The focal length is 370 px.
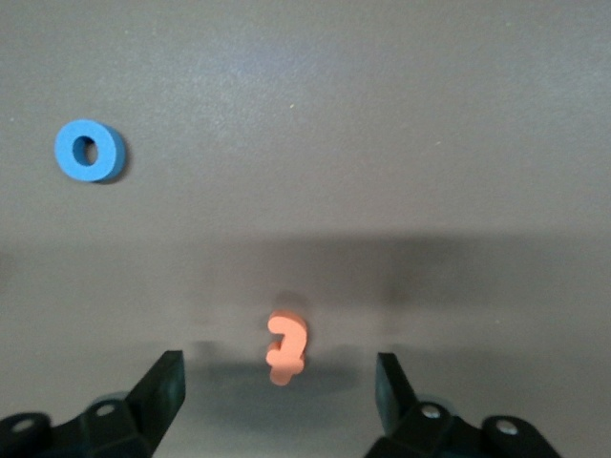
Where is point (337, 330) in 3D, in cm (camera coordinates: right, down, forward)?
(1.3, 4.4, 16.3)

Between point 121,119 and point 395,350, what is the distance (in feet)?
0.503

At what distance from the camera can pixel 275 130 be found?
0.151 meters

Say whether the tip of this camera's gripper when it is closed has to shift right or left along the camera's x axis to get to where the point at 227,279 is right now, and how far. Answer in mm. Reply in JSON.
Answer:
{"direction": "left", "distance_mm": 24}

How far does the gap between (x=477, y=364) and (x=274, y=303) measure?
0.094m

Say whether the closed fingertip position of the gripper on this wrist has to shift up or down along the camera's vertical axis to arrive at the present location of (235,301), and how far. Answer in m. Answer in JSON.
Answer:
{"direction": "up", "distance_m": 0.029}

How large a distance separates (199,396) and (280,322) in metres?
0.056

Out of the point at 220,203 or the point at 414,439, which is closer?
the point at 414,439

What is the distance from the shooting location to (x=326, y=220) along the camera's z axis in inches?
6.14

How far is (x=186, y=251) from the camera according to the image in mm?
160

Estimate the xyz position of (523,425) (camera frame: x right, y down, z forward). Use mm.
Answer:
(58, 53, 99)

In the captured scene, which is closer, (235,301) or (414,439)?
(414,439)

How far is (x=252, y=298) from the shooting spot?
16.2 centimetres

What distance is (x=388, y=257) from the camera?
157 mm

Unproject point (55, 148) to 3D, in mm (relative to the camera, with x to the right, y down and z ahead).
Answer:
(-101, -33, 146)

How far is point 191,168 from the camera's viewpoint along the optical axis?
15.5cm

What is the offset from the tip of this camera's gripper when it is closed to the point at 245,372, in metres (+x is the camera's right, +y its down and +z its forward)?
(-0.017, 0.005, 0.003)

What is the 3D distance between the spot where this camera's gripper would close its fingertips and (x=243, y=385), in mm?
22

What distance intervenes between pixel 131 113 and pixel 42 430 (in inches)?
4.56

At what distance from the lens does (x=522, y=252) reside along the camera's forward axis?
0.155 m

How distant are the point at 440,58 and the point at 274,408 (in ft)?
0.547

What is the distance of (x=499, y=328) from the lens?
0.527 feet

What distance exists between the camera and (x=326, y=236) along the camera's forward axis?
0.515 feet

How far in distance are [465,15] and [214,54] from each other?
0.329ft
